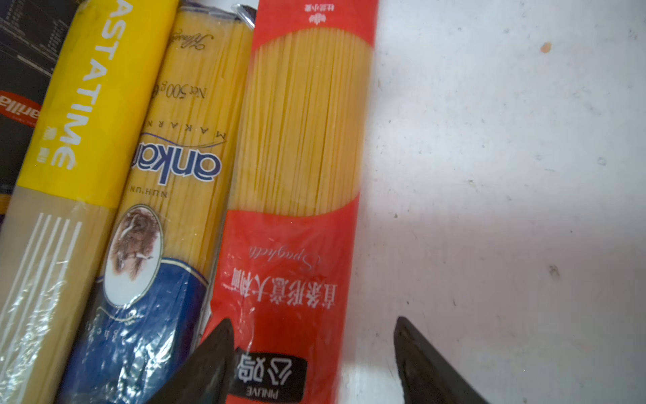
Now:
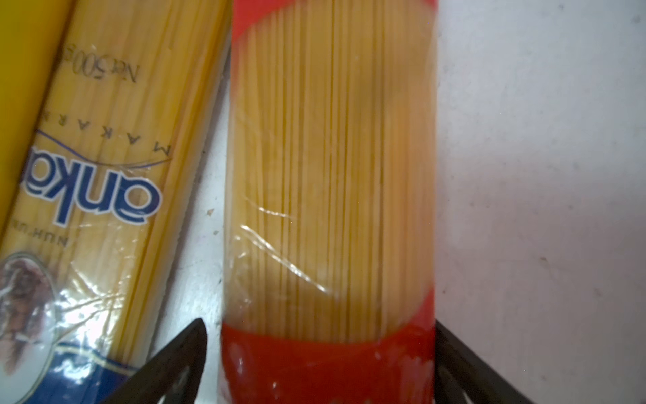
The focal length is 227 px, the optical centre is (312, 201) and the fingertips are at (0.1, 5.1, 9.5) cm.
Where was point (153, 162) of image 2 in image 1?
[215, 143]
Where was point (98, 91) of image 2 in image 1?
[181, 105]
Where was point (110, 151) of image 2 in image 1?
[190, 138]
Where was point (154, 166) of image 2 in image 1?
[216, 146]
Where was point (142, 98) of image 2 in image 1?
[208, 107]
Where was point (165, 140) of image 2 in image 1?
[222, 130]
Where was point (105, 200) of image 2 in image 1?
[188, 168]
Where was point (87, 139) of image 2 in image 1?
[176, 133]
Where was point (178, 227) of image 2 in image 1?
[230, 184]
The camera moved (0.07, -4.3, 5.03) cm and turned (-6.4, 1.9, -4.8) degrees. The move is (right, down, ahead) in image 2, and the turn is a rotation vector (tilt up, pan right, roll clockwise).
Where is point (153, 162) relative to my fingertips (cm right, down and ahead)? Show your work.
Same point in image 1: (215, 143)
Lens distortion: small
Corrected for the turn = (215, 143) rotated by (6.4, -1.9, 4.8) degrees = (209, 105)
Shift in y = 105 − 162 = -57 px
Pixels from centre = 105 − 201 = -96 px
Depth = (focal length × move down − pixels from centre × move ahead) ÷ shift = (227 × (-4.3) − (-96) × 5.03) ÷ (-57) = (-976.1 − (-482.88)) ÷ (-57) = -493.22 ÷ (-57) = 8.7 cm
Right of the camera = (x − centre x) × depth ÷ focal length = (153 − 312) × 8.7 ÷ 227 = -6.1 cm
Down from the camera = (y − centre y) × depth ÷ focal length = (162 − 201) × 8.7 ÷ 227 = -1.5 cm
From the fingertips = (right, down, depth) − fingertips = (-6.1, -1.5, 8.7) − (0.1, 5.1, 9.5) = (-6.2, -6.6, -0.8) cm
If I closed now, would that point be between the fingertips? no
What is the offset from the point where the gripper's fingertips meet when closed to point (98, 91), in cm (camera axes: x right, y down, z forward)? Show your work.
Same point in image 1: (181, 105)
Lens distortion: small
Corrected for the turn = (181, 105) rotated by (6.4, -1.9, 4.8) degrees = (173, 59)
Shift in x = 173 − 98 = 75 px
Pixels from centre = 173 − 312 = -139 px
Depth = (focal length × move right − pixels from centre × move ahead) ÷ shift = (227 × 0.07 − (-139) × 5.03) ÷ 75 = (15.89 − (-699.17)) ÷ 75 = 715.06 ÷ 75 = 9.5 cm
Right of the camera ≈ -9.0 cm
Down from the camera ≈ -4.3 cm
From the fingertips = (right, down, depth) − fingertips = (-9.0, -4.3, 9.5) − (0.1, 5.1, 9.5) = (-9.1, -9.4, 0.0) cm
If I closed now, would that point be between the fingertips? no
